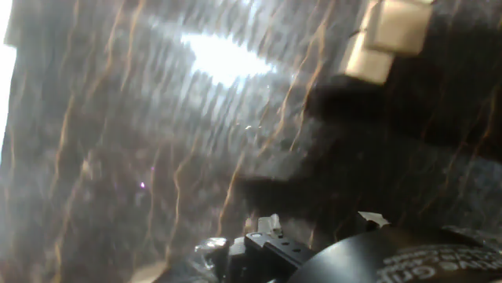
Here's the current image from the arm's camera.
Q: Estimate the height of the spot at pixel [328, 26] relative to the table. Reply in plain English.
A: It's 0.0 centimeters up.
